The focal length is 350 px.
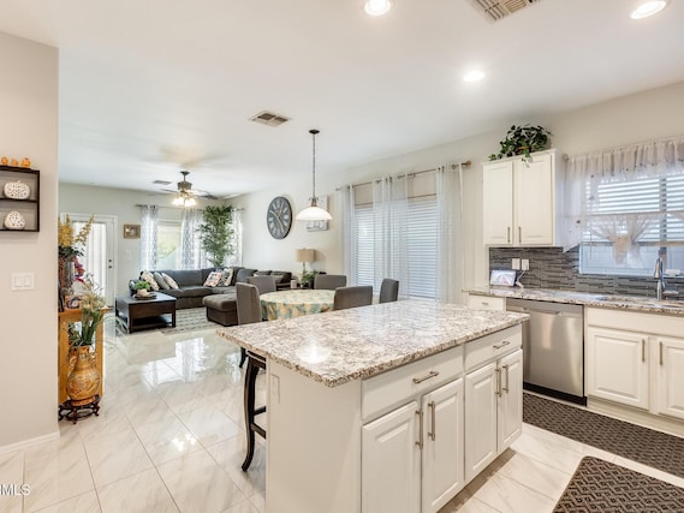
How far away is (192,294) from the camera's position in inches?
279

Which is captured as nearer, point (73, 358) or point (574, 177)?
point (73, 358)

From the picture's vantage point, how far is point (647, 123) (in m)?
3.11

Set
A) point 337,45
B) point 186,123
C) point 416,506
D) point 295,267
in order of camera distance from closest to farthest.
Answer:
1. point 416,506
2. point 337,45
3. point 186,123
4. point 295,267

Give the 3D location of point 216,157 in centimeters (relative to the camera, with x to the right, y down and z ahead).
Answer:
(-185, -145, 513)

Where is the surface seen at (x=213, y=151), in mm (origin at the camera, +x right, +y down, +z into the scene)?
(-1784, -1445, 4812)

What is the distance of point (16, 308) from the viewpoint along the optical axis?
2.23 metres

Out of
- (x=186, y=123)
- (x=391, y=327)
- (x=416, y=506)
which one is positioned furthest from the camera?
(x=186, y=123)

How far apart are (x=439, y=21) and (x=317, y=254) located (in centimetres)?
452

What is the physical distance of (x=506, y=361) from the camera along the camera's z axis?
7.03 ft

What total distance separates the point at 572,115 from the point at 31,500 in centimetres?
498

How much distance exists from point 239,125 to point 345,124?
1.16 m

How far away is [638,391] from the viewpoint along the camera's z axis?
8.84 ft

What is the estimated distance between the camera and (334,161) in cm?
539

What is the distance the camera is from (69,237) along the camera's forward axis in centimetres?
267

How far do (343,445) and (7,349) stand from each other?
2.34m

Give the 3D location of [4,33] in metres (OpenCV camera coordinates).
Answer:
(-2.15, -1.42, 2.17)

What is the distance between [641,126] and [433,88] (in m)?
1.84

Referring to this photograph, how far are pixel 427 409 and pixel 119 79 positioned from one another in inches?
128

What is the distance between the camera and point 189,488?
1932mm

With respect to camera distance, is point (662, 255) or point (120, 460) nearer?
point (120, 460)

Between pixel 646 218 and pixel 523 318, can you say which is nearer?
pixel 523 318

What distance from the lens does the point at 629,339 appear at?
2.72 metres
